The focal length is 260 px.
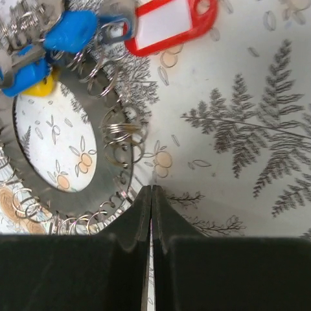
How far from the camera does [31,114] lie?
18.8 centimetres

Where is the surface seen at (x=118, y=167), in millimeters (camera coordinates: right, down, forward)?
(-23, 8, 160)

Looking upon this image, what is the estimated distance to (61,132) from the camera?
0.178m

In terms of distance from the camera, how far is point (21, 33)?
16.6 centimetres

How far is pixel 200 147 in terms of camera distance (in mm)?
129

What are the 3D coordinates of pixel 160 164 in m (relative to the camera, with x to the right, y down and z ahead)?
(0.003, 0.005, 0.145)

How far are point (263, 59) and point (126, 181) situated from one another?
0.330 feet

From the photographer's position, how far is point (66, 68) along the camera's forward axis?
0.152 metres

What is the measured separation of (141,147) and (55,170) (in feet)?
0.279

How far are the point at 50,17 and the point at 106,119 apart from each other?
0.217 ft

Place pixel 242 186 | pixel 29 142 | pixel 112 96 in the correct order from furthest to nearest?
pixel 29 142 → pixel 112 96 → pixel 242 186

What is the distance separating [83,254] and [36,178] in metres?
0.200

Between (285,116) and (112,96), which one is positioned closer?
(285,116)

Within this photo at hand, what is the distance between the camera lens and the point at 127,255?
0.043 metres

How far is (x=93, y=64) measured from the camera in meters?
0.144

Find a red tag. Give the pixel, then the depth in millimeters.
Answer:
(170, 23), 116 millimeters

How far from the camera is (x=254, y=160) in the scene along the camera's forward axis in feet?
0.386

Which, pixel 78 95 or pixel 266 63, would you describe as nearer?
pixel 266 63
